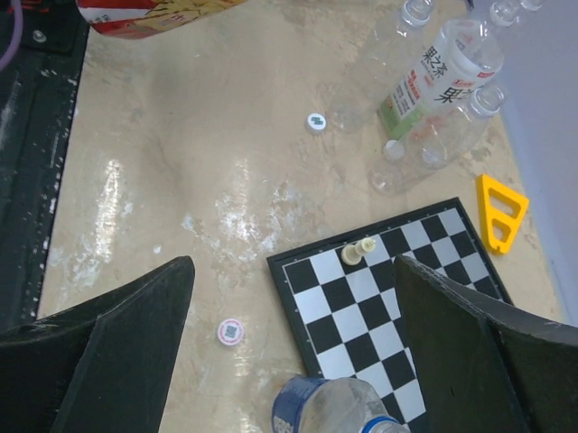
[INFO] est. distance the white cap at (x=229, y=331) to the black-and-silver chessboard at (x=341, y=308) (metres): 0.132
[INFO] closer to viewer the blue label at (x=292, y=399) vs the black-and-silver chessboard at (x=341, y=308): blue label
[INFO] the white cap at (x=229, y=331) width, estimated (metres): 0.028
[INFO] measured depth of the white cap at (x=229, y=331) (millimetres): 386
